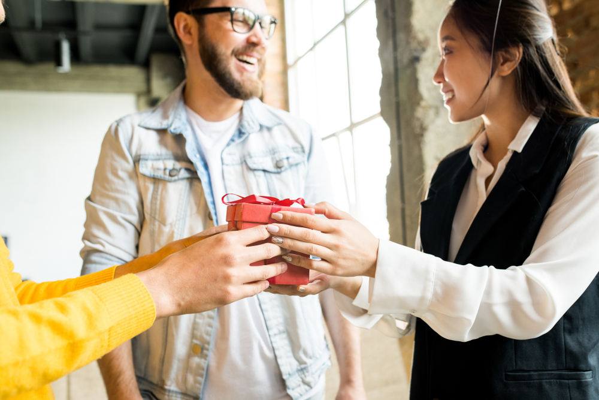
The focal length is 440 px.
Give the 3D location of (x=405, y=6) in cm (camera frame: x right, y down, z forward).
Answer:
(36, -66, 149)

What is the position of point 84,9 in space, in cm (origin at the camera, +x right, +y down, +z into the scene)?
(-278, -246, 567)

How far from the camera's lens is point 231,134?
1248 mm

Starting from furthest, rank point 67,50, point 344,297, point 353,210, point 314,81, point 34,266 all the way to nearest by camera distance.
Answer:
point 34,266 → point 67,50 → point 314,81 → point 353,210 → point 344,297

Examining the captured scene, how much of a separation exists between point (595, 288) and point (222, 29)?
1107 millimetres

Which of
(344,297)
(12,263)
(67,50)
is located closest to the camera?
(12,263)

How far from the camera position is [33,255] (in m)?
6.93

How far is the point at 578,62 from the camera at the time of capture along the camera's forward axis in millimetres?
1504

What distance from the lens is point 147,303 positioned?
0.63 meters

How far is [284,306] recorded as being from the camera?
1.17 m

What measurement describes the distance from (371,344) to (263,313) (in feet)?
3.17

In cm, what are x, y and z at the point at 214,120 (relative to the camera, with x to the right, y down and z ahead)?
(-25, -23, 128)

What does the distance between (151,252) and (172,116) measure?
0.38 meters

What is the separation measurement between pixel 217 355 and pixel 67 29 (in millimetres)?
6650

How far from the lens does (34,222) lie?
7129mm

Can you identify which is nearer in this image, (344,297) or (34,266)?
(344,297)

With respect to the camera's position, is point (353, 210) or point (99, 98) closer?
point (353, 210)

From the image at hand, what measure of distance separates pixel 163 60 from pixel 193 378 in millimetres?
7398

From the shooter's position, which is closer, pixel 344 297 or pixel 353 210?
pixel 344 297

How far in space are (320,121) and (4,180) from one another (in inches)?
269

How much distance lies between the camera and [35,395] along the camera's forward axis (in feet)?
2.22

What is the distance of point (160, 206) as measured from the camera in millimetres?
1135

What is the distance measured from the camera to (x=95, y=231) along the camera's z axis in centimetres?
111
